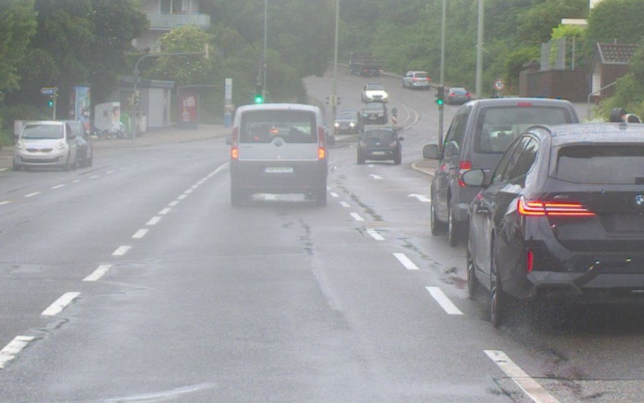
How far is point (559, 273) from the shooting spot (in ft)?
51.9

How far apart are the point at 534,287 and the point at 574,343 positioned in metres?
0.48

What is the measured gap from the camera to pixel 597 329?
15699mm

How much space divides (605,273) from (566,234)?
1.30 feet

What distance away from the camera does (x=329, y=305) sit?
19251 mm

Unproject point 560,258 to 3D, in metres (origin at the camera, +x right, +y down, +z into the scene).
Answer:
(1.64, 0.38, 15.74)

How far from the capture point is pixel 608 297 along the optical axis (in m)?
15.7

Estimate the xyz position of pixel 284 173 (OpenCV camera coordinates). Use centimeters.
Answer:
(-67, -49, 4040)

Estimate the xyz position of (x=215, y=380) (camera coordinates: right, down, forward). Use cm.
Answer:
(-64, 107, 1376)

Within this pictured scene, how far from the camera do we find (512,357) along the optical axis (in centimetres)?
1496

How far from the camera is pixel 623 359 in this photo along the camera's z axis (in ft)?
51.1

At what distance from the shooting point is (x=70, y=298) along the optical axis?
64.7ft

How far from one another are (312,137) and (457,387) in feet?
89.4

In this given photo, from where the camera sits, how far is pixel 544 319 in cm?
1584

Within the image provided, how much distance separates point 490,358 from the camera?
606 inches

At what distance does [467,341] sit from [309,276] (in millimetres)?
6753

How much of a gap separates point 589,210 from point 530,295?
703mm

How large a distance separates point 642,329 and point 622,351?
446mm
